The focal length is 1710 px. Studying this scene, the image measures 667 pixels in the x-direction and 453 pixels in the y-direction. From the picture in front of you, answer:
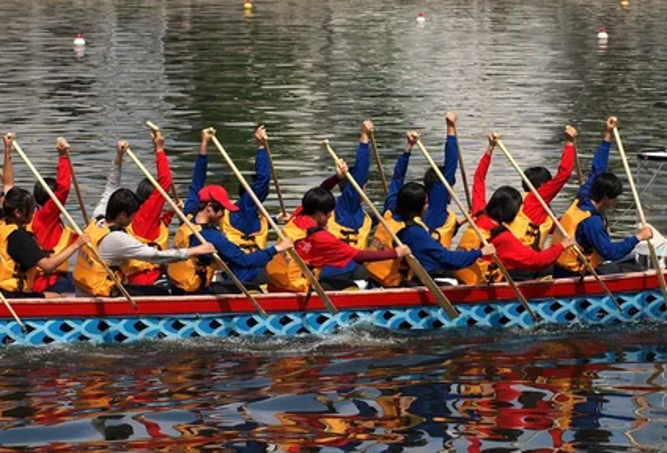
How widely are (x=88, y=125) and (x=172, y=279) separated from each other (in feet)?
51.1

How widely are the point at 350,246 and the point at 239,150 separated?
1218cm

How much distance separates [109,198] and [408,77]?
912 inches

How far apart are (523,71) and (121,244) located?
2574 centimetres

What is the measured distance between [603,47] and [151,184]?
3034 centimetres

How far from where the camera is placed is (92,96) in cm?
3656

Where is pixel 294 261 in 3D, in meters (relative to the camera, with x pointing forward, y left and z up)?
(17.20, 0.39, -0.36)

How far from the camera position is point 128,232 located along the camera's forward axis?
17.0 m

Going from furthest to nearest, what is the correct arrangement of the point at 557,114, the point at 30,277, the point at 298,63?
the point at 298,63
the point at 557,114
the point at 30,277

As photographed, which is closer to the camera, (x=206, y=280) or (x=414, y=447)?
(x=414, y=447)

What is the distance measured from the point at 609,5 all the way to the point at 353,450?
47.0 metres

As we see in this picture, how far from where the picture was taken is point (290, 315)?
57.0 ft

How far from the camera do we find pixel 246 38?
158ft

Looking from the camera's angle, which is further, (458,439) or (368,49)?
(368,49)

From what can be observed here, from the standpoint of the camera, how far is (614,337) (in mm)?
17907

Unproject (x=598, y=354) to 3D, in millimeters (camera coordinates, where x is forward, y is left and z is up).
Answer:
(17229, -2656, -1285)

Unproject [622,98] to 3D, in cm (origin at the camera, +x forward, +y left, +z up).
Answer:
(3642, -611, 271)

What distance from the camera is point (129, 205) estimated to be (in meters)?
16.6

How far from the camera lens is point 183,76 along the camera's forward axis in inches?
1580

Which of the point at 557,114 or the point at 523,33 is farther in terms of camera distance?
the point at 523,33

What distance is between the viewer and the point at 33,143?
30.0m

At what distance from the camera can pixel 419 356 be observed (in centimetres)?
1697

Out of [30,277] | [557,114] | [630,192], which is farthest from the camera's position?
[557,114]
